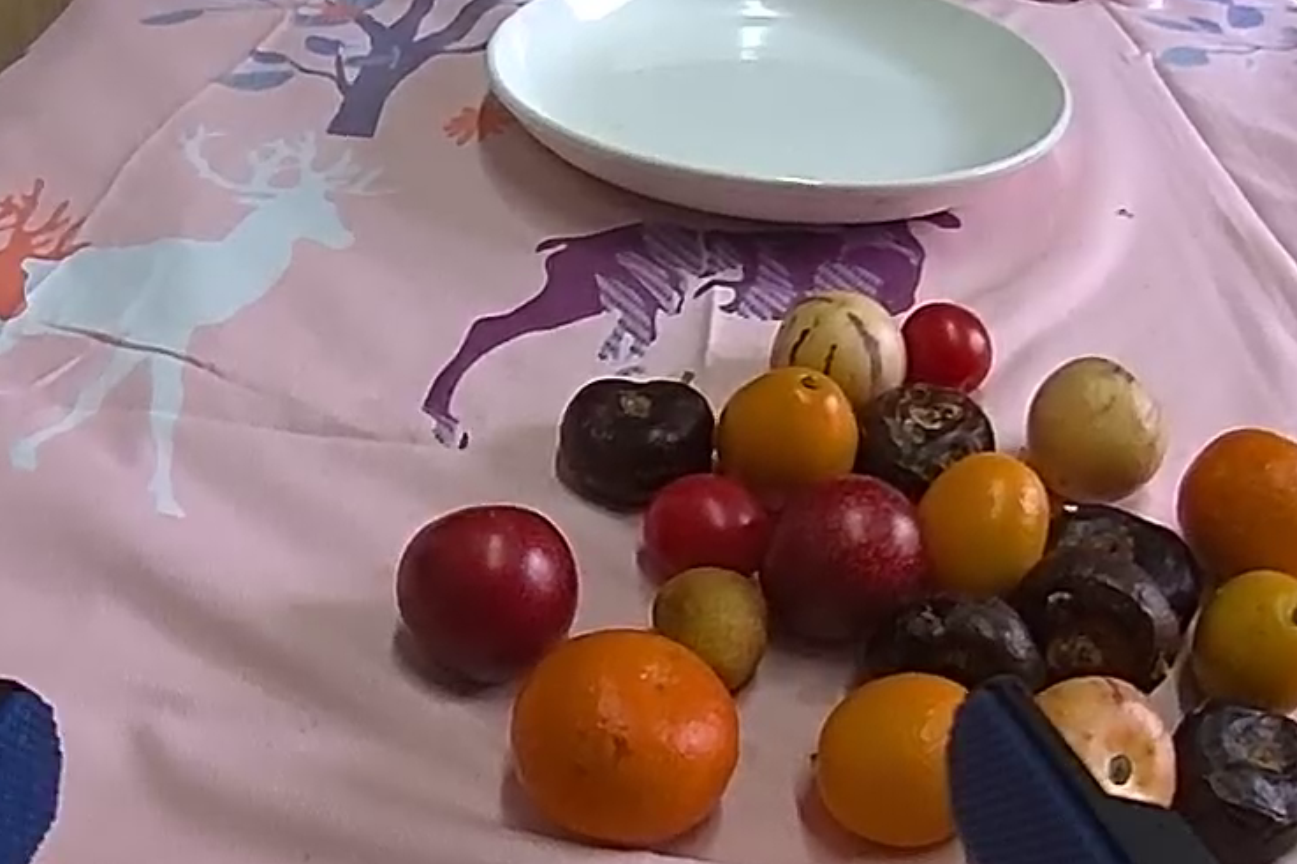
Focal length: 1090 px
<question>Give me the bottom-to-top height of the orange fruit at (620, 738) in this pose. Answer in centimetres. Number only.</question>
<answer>3.0</answer>
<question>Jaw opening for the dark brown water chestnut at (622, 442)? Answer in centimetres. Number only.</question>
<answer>4.2</answer>
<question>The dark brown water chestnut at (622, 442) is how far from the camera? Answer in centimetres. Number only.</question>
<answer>28.2</answer>
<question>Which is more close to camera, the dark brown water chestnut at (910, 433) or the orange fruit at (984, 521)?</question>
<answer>orange fruit</answer>
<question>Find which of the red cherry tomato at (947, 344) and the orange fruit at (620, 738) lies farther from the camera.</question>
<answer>red cherry tomato</answer>
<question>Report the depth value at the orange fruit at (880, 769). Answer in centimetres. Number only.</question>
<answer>19.2</answer>
